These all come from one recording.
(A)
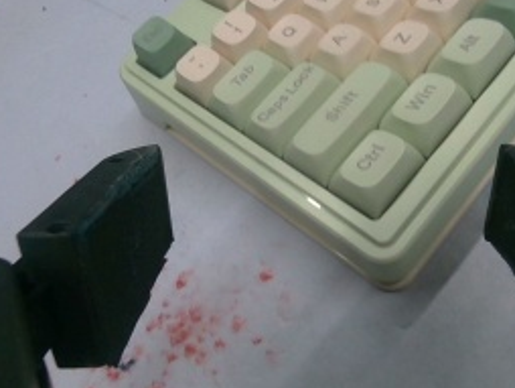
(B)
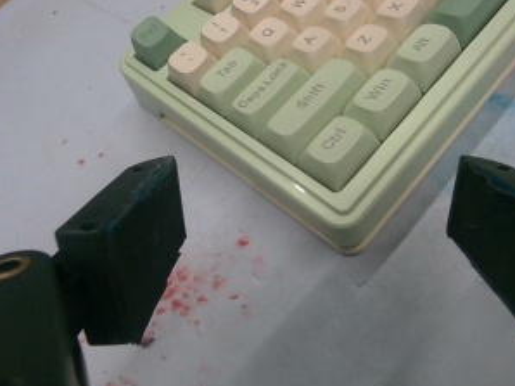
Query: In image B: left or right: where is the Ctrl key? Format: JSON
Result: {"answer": "right"}
